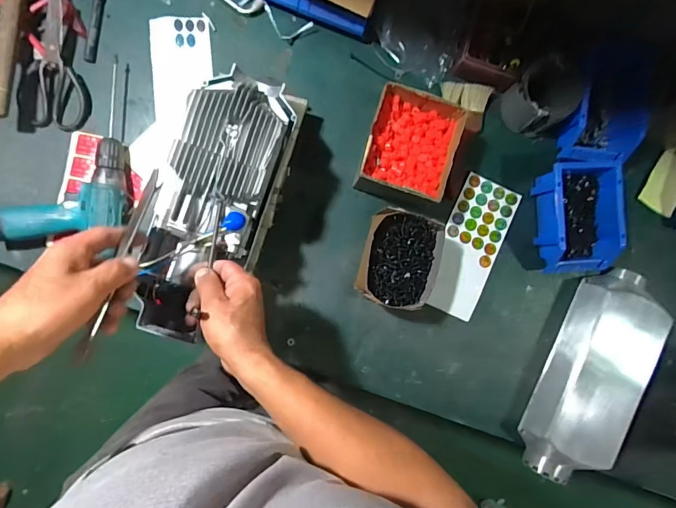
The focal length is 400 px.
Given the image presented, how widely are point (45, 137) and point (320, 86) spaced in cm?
46.1

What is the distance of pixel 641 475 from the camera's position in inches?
37.10

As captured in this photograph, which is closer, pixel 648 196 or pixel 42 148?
pixel 42 148

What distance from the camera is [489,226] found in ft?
2.378

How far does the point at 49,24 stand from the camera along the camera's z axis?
0.625 m

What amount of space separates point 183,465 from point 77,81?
0.651m

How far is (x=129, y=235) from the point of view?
402 millimetres

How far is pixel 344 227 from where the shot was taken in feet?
2.245

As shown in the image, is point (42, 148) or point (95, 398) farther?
point (95, 398)

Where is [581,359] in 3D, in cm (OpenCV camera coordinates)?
(41.9, 18.1, 68.5)

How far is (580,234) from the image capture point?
2.383 feet

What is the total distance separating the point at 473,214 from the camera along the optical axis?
2.352 ft

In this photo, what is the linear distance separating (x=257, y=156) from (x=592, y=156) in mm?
570

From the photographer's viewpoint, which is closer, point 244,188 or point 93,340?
point 244,188

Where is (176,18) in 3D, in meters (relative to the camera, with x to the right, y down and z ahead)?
(-0.272, -0.396, 0.672)

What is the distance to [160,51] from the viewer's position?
26.29 inches

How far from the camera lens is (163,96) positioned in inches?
26.35

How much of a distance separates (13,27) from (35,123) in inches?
5.44

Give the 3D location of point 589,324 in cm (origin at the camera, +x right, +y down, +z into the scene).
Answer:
(43.2, 12.0, 68.5)

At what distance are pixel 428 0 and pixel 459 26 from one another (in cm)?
7.4

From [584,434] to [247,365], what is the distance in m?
0.613

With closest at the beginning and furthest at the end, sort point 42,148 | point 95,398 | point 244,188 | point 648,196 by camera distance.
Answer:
point 244,188, point 42,148, point 648,196, point 95,398

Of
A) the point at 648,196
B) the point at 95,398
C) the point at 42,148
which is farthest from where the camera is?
the point at 95,398
